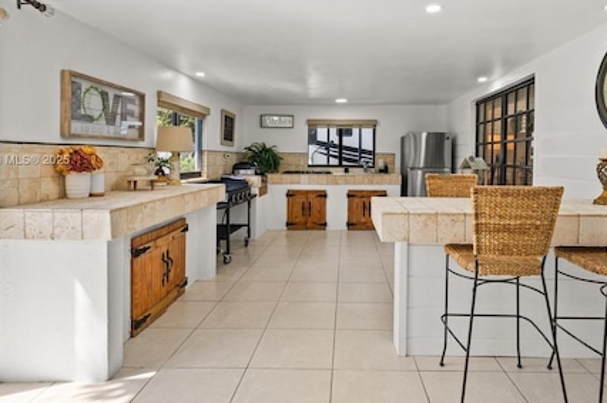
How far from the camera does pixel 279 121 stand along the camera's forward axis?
7.09 metres

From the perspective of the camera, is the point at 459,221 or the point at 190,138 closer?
the point at 459,221

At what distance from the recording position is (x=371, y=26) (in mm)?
2680

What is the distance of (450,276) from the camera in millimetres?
2428

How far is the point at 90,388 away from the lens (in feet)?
7.67

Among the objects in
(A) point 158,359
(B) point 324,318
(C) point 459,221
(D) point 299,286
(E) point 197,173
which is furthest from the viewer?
(E) point 197,173

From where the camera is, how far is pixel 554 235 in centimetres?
210

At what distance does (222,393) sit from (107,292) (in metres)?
0.83

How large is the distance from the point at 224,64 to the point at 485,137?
11.2ft

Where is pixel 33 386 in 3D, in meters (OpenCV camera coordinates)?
(-1.42, 0.97, 2.37)

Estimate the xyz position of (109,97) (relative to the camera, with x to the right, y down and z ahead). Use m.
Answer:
(-1.51, -0.83, 3.17)

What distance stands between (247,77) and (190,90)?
2.26 feet

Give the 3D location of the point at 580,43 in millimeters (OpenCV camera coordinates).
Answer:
(2135, -1214, 2695)

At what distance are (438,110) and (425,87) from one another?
6.25 feet

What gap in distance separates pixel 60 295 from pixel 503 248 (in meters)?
2.33

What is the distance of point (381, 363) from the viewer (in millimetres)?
2405

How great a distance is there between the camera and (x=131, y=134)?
3483mm

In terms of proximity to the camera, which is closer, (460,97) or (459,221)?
(459,221)

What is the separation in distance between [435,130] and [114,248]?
579 cm

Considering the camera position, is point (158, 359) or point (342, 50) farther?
point (342, 50)

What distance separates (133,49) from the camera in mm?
3445

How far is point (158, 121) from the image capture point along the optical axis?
4151 mm

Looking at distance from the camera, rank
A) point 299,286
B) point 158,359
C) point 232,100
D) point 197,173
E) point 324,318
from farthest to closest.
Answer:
point 232,100 → point 197,173 → point 299,286 → point 324,318 → point 158,359
